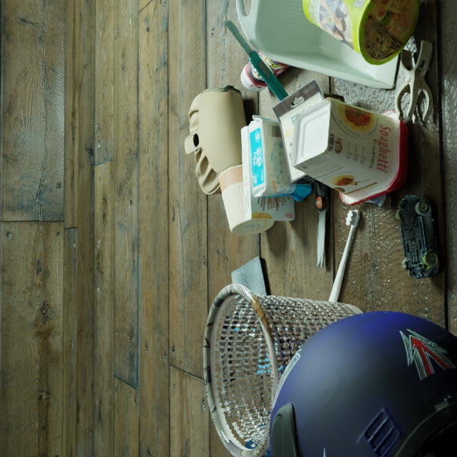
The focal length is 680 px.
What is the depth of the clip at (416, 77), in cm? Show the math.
Edge pixels: (422, 40), (422, 124)
True size across the view ≈ 10.7 cm
Size in pixels = 124 − 40 = 84 px
Depth = focal length × true size ÷ size in pixels = 680 × 10.7 ÷ 84 = 86.6 cm
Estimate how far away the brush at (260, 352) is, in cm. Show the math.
Edge pixels: (231, 333), (311, 333)
True size across the view ≈ 13.8 cm
Size in pixels = 311 − 231 = 80 px
Depth = focal length × true size ÷ size in pixels = 680 × 13.8 ÷ 80 = 117.3 cm
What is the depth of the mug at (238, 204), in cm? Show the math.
Edge pixels: (225, 169), (261, 232)
True size across the view ≈ 12.9 cm
Size in pixels = √((261 − 225)² + (232 − 169)²) = 73 px
Depth = focal length × true size ÷ size in pixels = 680 × 12.9 ÷ 73 = 120.2 cm
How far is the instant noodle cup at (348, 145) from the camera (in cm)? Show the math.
Edge pixels: (289, 152), (407, 152)
True size across the view ≈ 15.1 cm
Size in pixels = 407 − 289 = 118 px
Depth = focal length × true size ÷ size in pixels = 680 × 15.1 ÷ 118 = 87.0 cm
